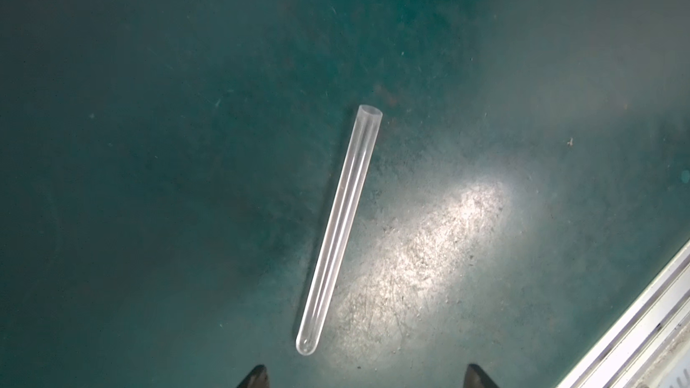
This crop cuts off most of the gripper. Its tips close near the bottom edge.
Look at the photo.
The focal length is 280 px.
- Is the tube at (368, 116) beyond where the jaws end up after a 20 cm advance along their pointing direction? Answer yes or no.
- No.
- Side offset from my fingertips to the tube at (368, 116)?
- Right 0.2 cm.
